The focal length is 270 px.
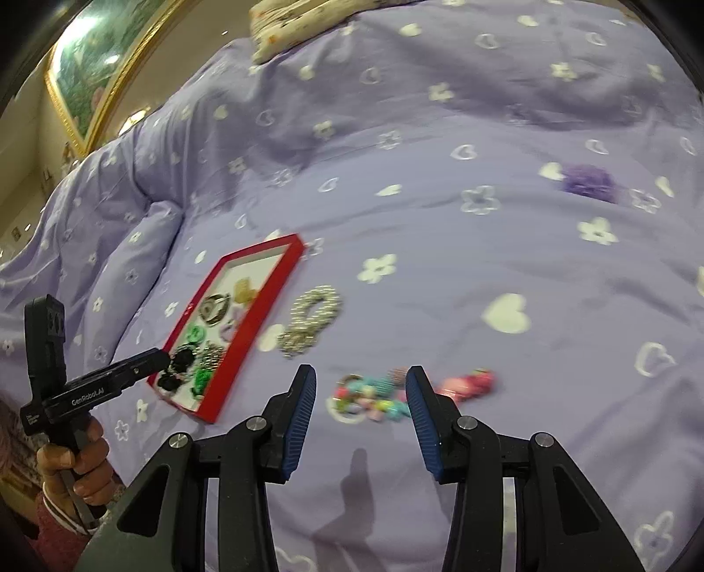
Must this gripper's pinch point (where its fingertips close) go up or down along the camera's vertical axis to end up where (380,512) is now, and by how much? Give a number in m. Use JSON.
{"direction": "down", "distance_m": 0.086}

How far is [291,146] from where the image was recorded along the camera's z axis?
50.4 cm

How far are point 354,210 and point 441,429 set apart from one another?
0.363m

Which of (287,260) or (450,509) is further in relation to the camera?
(287,260)

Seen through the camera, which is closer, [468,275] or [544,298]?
[544,298]

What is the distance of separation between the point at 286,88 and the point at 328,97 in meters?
0.104

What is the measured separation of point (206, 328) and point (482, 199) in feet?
1.458

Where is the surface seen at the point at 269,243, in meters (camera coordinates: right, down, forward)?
(-0.147, -0.098, 0.427)

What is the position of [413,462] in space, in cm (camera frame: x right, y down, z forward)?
(3.4, 9.9, 14.5)

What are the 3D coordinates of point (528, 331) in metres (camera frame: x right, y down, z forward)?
(0.131, 0.022, 0.177)

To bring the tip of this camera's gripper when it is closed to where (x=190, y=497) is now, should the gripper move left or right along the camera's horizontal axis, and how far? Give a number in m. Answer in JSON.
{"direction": "left", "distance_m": 0.046}

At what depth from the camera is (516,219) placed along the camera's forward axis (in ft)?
0.808

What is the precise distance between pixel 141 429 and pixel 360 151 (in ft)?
2.072

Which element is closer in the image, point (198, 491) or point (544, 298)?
point (198, 491)

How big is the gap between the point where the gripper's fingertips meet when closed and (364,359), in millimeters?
98

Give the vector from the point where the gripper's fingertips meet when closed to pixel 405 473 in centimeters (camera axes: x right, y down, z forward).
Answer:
(2.8, 6.8, 1.1)

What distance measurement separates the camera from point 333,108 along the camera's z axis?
454mm

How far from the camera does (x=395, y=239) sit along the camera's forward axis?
1.025 feet

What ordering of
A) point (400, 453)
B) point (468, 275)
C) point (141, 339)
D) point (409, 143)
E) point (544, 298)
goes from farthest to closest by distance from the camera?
point (141, 339) → point (409, 143) → point (468, 275) → point (544, 298) → point (400, 453)

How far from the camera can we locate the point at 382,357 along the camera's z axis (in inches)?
8.69

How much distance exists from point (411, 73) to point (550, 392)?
1.779 feet

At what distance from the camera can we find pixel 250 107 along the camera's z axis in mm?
458

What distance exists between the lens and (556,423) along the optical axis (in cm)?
12.3

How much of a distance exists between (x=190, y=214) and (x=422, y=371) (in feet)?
2.874

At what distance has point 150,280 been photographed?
2.135ft

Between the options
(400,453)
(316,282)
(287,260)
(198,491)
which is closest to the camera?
(198,491)

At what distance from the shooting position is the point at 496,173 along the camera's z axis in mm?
310
